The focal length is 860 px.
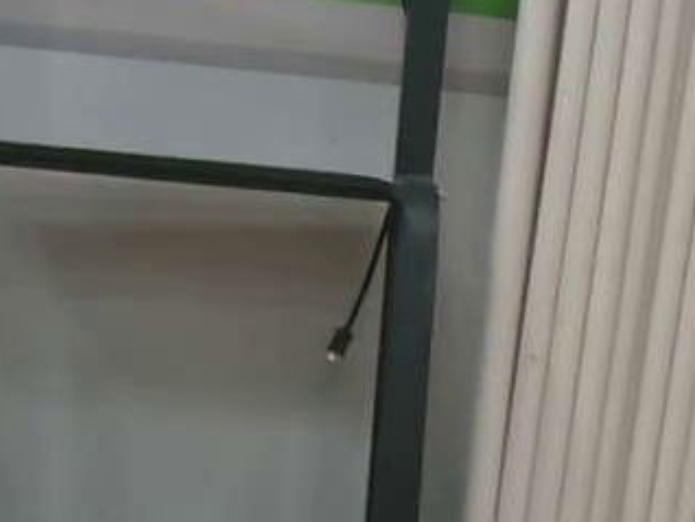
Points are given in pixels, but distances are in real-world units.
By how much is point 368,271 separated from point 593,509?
0.36m

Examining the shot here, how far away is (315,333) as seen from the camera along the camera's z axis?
1.03 meters

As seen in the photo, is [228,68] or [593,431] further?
[228,68]

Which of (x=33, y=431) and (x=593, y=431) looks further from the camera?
(x=33, y=431)

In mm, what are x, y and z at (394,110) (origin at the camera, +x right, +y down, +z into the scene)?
(56, -170, 1009)

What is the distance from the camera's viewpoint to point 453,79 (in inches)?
39.43

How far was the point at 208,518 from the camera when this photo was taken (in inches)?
41.79

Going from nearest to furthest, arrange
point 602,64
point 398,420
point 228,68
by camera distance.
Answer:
point 398,420 < point 602,64 < point 228,68

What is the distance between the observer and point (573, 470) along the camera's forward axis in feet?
2.88

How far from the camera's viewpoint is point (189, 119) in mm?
1018

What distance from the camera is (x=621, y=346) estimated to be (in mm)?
871

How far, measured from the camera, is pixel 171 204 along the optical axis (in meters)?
1.02

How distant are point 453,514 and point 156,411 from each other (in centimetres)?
38.2

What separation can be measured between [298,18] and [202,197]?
0.746ft

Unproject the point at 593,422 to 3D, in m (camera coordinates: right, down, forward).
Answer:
(0.260, 0.170, 0.874)

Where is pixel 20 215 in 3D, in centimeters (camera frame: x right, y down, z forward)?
(-37.1, -4.9, 103.4)

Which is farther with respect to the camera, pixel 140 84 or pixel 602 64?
pixel 140 84

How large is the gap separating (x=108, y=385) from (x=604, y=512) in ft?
1.97

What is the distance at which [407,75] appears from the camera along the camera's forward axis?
894mm

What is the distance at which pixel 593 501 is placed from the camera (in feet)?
2.90

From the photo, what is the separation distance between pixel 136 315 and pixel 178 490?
0.729ft

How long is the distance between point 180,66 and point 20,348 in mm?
380

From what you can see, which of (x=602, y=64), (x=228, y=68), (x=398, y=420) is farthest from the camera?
(x=228, y=68)
